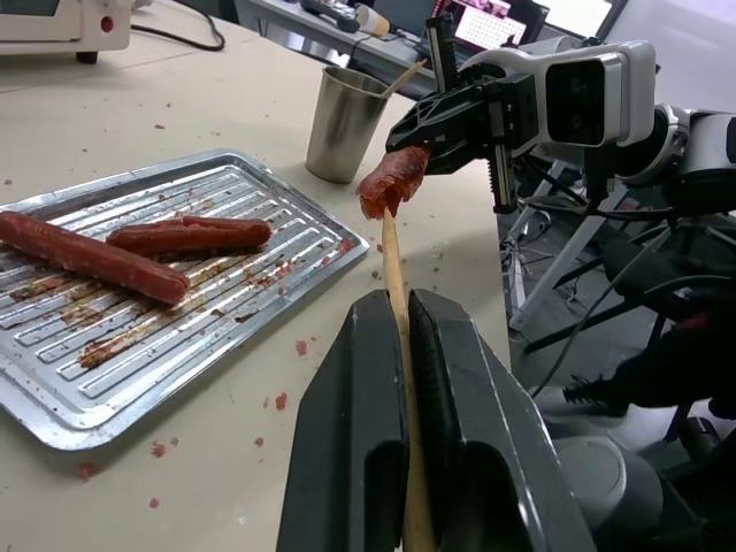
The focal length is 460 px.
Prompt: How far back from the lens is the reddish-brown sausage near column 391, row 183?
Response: 157mm

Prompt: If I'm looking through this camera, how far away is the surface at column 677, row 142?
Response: 332mm

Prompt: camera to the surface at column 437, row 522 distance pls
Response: 64mm

